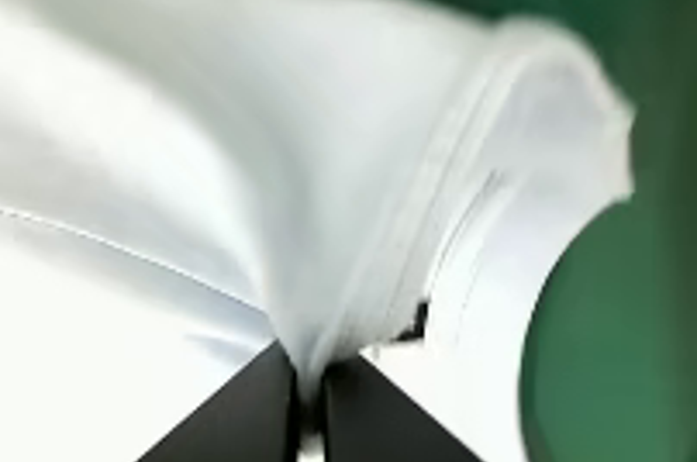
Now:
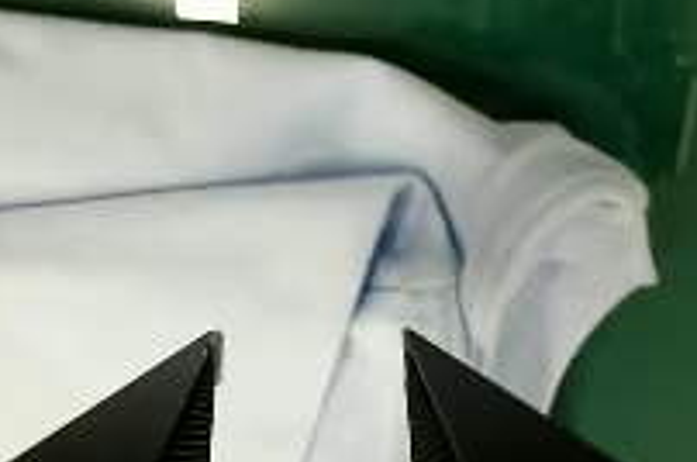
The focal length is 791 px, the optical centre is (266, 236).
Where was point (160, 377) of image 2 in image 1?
on the gripper
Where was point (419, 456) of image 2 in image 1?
on the gripper
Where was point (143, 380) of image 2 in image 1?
on the gripper
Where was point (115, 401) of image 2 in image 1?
on the gripper
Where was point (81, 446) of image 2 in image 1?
on the gripper
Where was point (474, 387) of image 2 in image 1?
on the gripper
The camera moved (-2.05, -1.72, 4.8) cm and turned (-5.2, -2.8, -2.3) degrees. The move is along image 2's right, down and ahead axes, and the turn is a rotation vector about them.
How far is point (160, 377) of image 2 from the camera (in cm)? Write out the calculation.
Same point in image 1: it moves with the camera, so can't triangulate
Depth by eye ≈ 14.1 cm
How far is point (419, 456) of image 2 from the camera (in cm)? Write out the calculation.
Same point in image 1: it moves with the camera, so can't triangulate
Depth by eye ≈ 15.0 cm
